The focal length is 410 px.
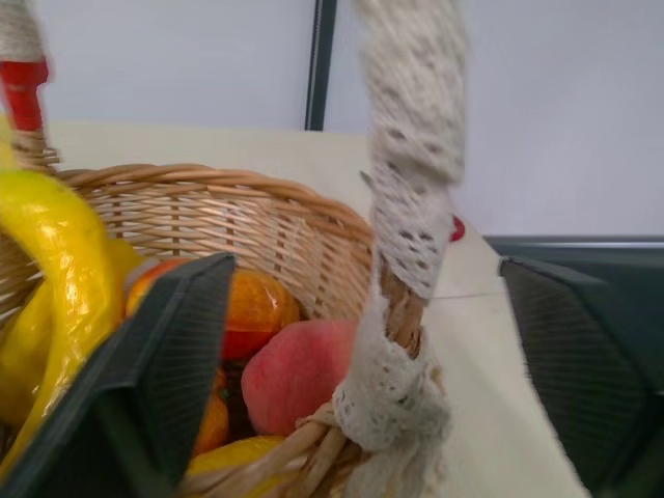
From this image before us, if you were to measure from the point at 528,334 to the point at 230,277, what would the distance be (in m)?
0.069

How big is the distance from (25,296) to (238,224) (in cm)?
12.0

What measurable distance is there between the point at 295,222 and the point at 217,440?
0.121 m

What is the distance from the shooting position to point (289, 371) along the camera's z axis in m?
0.175

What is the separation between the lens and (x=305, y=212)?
0.775 ft

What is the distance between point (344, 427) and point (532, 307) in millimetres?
53

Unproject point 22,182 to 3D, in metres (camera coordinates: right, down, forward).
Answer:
(-0.134, -0.029, 0.178)

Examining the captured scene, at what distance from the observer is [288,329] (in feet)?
0.630

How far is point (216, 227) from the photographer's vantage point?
254 mm

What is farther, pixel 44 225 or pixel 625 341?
pixel 44 225

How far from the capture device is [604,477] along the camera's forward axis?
66mm

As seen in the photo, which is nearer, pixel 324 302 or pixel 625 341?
pixel 625 341

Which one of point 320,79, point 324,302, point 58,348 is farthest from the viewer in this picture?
point 320,79

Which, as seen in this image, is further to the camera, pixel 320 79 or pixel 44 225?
pixel 320 79

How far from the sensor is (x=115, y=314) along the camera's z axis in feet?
0.559

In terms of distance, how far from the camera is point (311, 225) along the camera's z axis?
0.237 m

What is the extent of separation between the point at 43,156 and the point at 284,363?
156 mm

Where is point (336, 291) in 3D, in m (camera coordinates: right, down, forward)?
(0.006, 0.024, 0.232)

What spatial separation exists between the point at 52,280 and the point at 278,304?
0.102m

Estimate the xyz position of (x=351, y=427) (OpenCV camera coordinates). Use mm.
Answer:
(6, 44, 100)

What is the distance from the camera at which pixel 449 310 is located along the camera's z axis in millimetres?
300

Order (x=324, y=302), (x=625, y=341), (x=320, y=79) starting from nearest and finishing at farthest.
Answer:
(x=625, y=341), (x=324, y=302), (x=320, y=79)

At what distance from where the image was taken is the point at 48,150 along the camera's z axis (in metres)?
0.205
